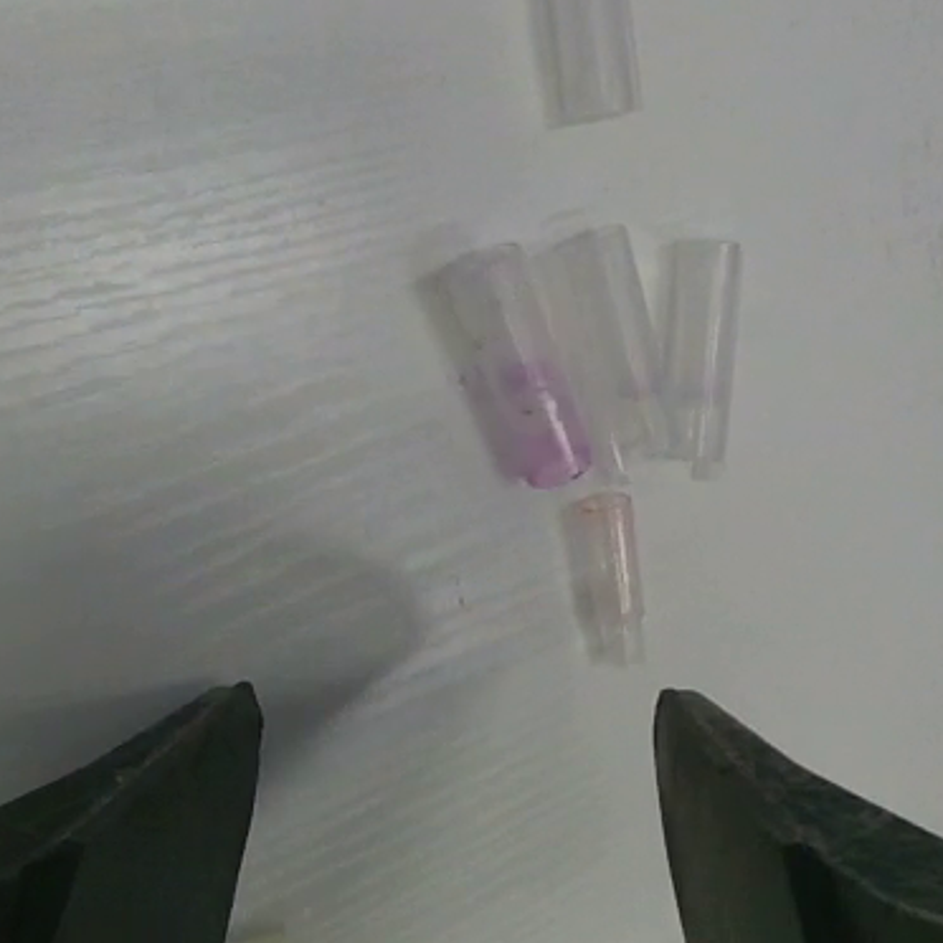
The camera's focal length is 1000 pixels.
how big is the purple pen at (490, 290) lengthwise

41 mm

